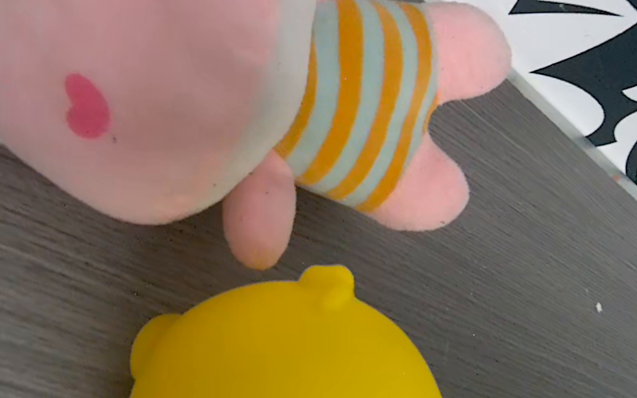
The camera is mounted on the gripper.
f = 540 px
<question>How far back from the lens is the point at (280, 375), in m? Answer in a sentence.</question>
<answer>The camera sees the point at (280, 375) at a depth of 0.126 m.</answer>
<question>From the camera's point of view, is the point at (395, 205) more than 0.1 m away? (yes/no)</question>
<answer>yes</answer>
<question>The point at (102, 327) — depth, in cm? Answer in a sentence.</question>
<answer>The point at (102, 327) lies at roughly 18.9 cm from the camera.</answer>
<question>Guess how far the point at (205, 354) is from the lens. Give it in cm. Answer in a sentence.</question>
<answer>The estimated depth of the point at (205, 354) from the camera is 13.0 cm.</answer>
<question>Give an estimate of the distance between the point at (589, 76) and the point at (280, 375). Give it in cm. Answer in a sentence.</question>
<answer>From the point at (589, 76) to the point at (280, 375) it is 39.6 cm.</answer>
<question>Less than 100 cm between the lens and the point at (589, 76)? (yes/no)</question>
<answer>yes</answer>
